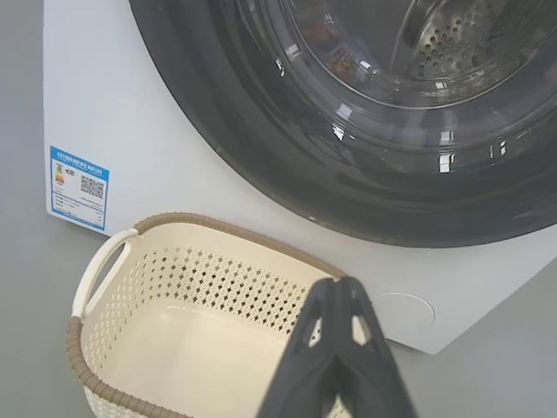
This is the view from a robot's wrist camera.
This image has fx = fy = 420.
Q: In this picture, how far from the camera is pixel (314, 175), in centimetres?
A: 40.4 centimetres
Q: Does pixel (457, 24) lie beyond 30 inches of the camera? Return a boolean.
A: false
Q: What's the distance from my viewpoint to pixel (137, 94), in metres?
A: 0.431 metres
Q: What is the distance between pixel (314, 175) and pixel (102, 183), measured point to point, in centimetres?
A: 26.0 centimetres
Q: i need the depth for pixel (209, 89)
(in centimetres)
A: 37.8 centimetres
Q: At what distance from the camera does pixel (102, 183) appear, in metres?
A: 0.518 metres
